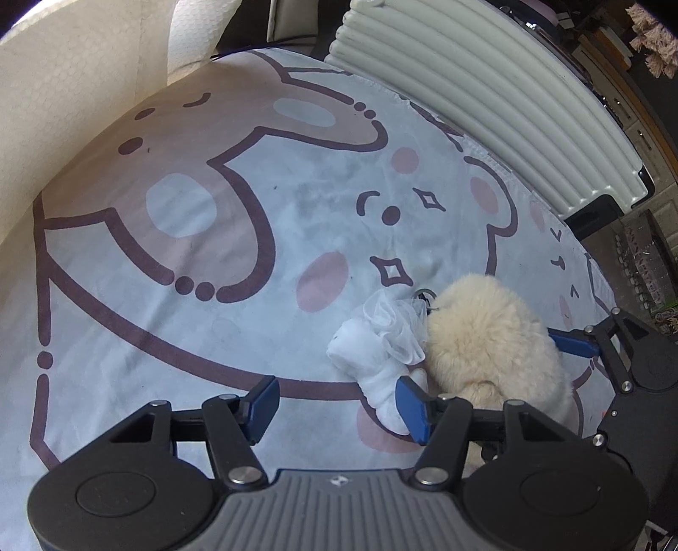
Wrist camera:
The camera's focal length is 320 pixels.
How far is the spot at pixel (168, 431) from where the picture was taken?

7.5 centimeters

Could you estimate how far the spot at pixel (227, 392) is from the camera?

17.0 centimeters

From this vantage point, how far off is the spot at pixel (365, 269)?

22.8 centimeters

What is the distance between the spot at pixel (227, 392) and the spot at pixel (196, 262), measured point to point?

8.5 centimeters

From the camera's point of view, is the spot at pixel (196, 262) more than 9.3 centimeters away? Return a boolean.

true

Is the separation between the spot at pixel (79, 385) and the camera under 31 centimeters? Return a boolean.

true

